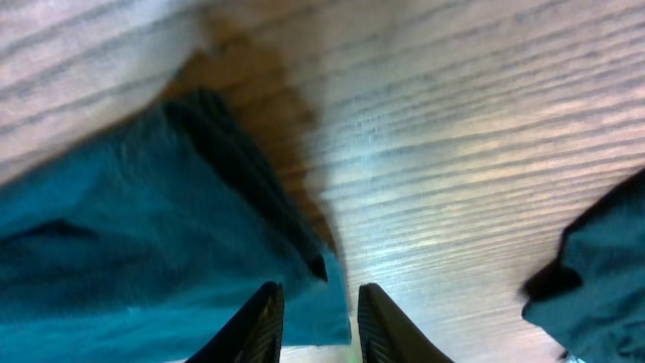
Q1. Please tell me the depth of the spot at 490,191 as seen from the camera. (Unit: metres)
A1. It's 0.141m away.

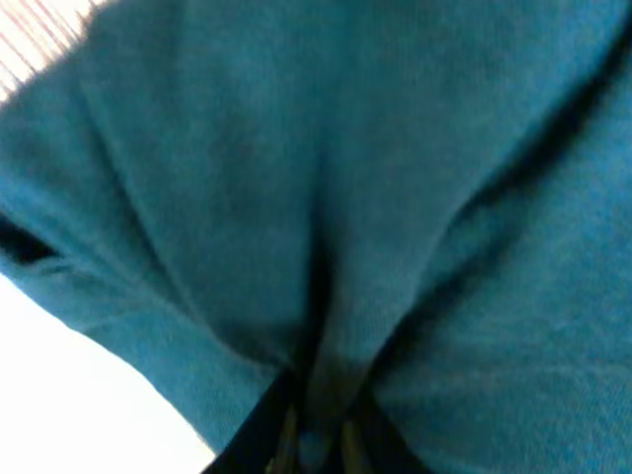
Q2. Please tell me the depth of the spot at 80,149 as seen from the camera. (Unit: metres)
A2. It's 0.087m away.

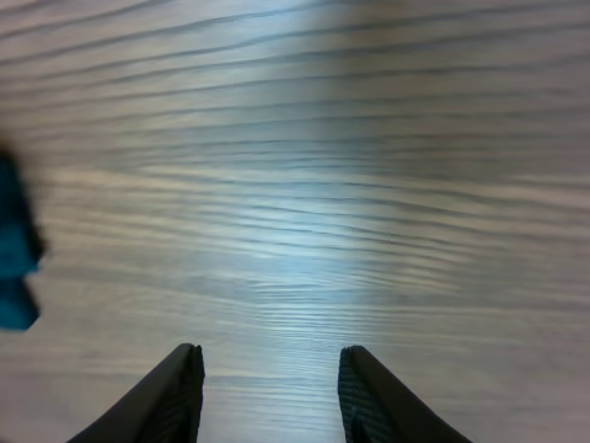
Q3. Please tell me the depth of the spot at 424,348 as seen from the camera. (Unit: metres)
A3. It's 0.246m away.

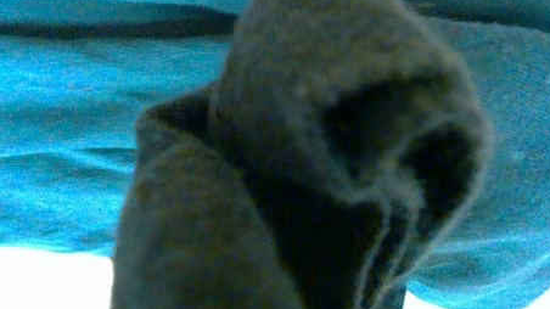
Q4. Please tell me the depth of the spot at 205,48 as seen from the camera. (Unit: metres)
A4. It's 0.138m away.

